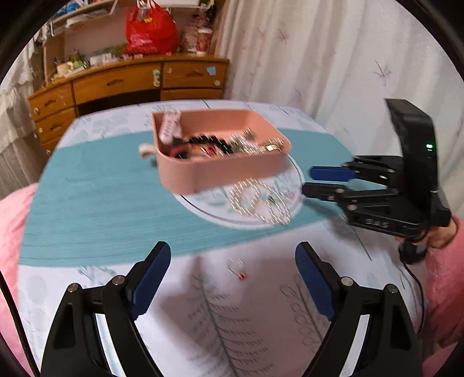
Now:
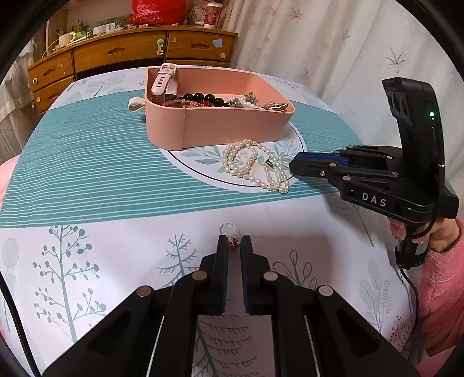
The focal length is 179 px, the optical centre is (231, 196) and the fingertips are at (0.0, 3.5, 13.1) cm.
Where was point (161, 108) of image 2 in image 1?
[173, 161]
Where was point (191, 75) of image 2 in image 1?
[194, 118]
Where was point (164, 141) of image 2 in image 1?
[177, 188]
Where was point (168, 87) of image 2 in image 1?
[174, 133]
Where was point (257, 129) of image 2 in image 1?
[258, 168]
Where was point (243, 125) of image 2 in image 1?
[246, 168]
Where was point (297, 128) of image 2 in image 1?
[294, 158]
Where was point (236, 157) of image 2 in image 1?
[242, 197]
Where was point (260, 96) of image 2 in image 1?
[258, 132]
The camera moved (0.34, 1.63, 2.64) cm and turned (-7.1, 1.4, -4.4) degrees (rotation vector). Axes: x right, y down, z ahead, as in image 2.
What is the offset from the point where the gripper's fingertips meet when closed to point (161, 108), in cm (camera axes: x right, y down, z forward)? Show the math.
In image 1: (173, 161)
Lens distortion: too large to triangulate
Depth: about 12.9 cm
Right of the camera: about -5.9 cm
Down from the camera: about -7.5 cm
From the fingertips = (right, down, depth) - fingertips = (-5.9, -7.5, 12.9) - (0.0, 3.5, 13.1) = (-5.9, -11.0, -0.2) cm
Would closing now pinch that exact spot? no
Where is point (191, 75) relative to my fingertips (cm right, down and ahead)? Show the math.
In image 1: (194, 118)
Lens distortion: too large to triangulate
Depth: about 21.3 cm
Right of the camera: about -5.8 cm
Down from the camera: about -17.8 cm
From the fingertips = (right, down, depth) - fingertips = (-5.8, -17.8, 21.3) - (0.0, 3.5, 13.1) = (-5.8, -21.3, 8.2) cm
Would closing now pinch that exact spot? no
